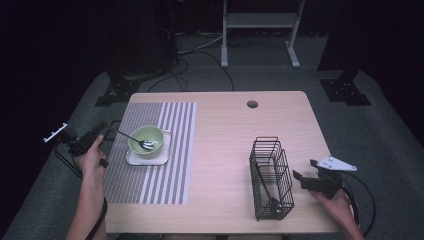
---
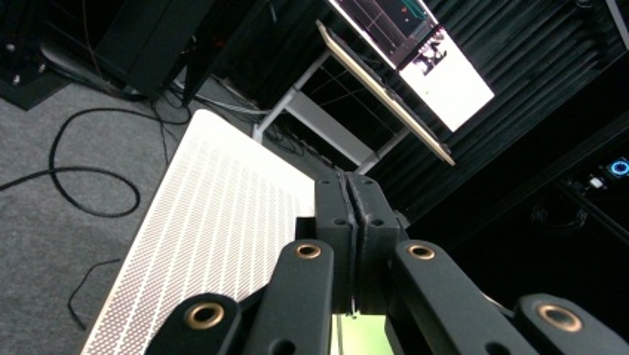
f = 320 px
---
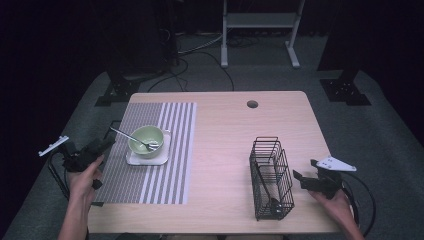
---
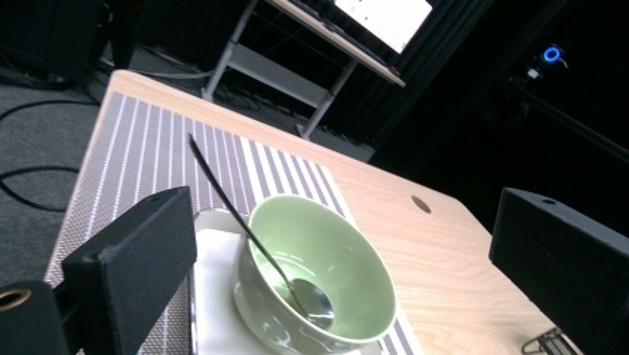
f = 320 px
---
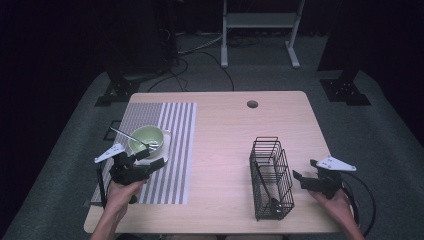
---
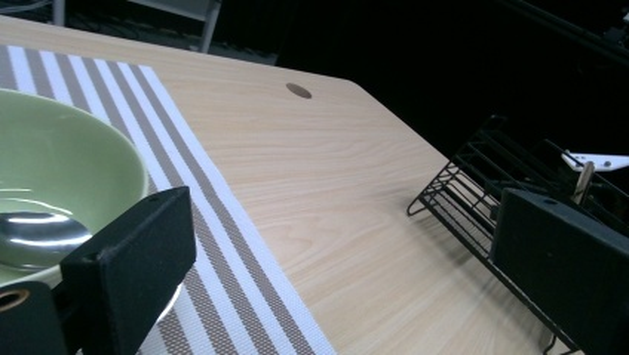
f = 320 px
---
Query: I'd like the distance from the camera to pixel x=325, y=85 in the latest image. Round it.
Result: 2 feet
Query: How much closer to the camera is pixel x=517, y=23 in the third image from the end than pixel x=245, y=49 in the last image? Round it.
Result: 3 feet
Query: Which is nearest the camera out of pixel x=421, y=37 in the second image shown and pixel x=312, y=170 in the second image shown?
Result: Pixel x=421, y=37 in the second image shown
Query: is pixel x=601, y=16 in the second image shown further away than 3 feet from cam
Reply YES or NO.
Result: YES
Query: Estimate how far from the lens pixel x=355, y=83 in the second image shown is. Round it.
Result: 7 feet
